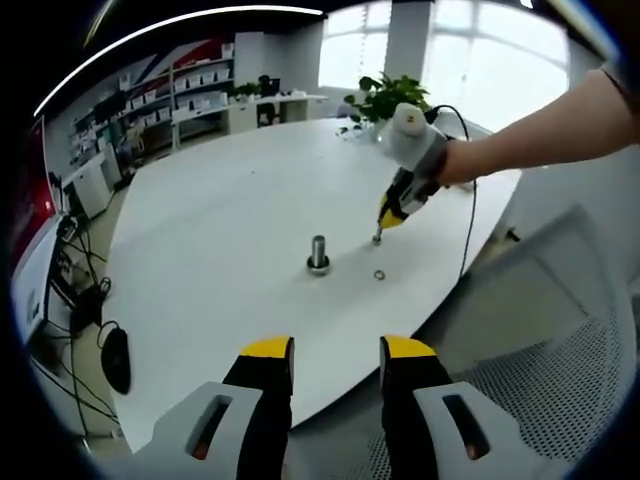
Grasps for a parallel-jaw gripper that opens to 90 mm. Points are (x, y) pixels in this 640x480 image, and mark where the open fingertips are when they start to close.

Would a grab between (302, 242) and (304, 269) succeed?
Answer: No

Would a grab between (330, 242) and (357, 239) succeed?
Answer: No

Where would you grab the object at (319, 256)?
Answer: [[303, 258], [333, 253]]

